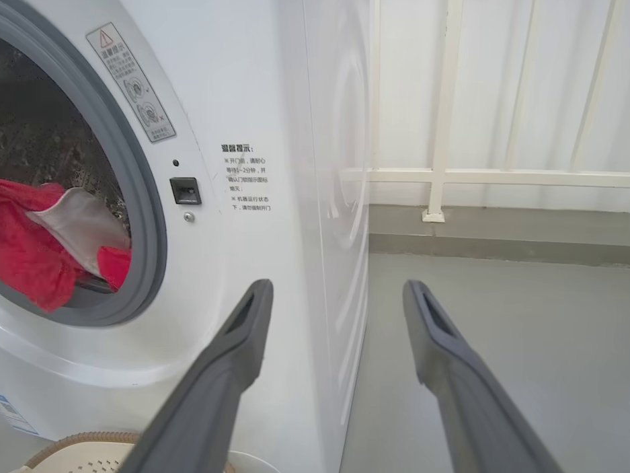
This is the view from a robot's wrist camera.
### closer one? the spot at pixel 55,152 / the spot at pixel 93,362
The spot at pixel 93,362

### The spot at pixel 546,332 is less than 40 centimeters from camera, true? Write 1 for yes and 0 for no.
0

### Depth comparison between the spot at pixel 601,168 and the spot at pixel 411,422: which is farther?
The spot at pixel 601,168

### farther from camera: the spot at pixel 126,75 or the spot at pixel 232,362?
The spot at pixel 126,75

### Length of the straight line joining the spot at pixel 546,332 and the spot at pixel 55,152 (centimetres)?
Around 106.5 centimeters

